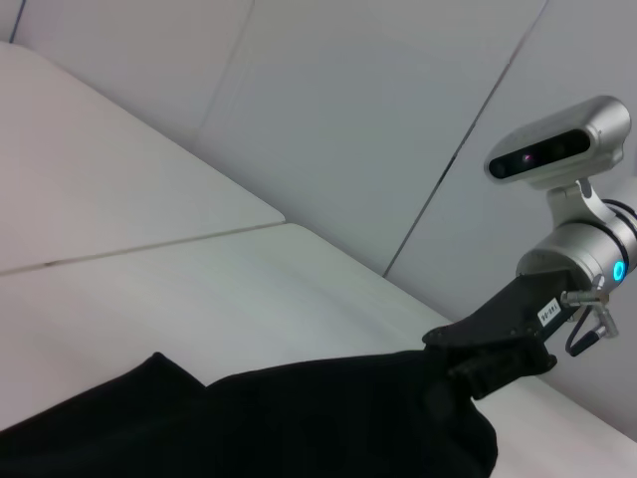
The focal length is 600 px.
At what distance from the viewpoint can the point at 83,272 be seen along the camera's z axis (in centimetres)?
50.6

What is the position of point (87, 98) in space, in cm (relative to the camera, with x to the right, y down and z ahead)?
(-35.2, -22.7, 96.1)

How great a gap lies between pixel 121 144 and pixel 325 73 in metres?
0.313

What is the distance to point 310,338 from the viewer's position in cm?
60.2

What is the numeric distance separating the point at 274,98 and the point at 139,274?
47.6 centimetres

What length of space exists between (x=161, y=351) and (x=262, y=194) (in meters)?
0.535

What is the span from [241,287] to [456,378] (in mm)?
286

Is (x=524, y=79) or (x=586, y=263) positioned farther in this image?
(x=524, y=79)

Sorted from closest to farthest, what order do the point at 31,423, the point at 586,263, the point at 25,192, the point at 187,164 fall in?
the point at 31,423 < the point at 586,263 < the point at 25,192 < the point at 187,164

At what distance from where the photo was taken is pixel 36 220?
0.543 metres

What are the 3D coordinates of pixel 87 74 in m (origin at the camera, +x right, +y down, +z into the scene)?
(-0.381, -0.286, 1.038)

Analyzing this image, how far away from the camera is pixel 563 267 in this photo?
1.558 feet

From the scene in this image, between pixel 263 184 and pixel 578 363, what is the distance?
0.527m

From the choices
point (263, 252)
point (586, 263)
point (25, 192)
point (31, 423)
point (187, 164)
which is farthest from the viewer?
point (187, 164)

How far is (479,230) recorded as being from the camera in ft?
2.807

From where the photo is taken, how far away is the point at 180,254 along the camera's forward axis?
0.630m

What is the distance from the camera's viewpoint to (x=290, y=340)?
57.8cm

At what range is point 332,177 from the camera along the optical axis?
0.924m

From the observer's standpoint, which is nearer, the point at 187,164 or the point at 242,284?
the point at 242,284

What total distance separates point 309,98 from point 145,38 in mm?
301

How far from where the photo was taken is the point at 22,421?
33.9 cm

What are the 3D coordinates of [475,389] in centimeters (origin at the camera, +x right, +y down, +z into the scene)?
(10.7, 9.7, 40.0)

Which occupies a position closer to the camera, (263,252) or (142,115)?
(263,252)
